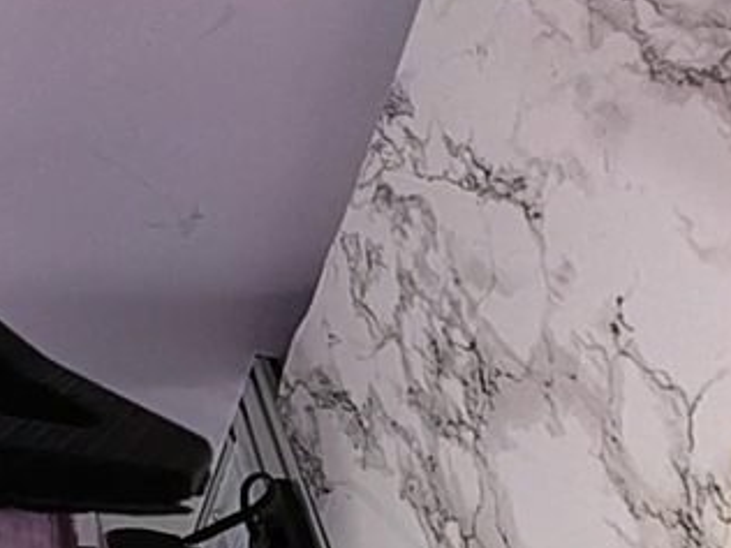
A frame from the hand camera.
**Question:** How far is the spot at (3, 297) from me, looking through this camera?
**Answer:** Approximately 20.8 inches.

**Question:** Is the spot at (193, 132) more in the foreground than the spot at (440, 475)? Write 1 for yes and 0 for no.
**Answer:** 0

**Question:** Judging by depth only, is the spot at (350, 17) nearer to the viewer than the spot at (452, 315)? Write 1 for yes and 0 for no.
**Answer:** 0

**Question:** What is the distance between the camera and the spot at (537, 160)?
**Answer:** Approximately 13.3 inches.

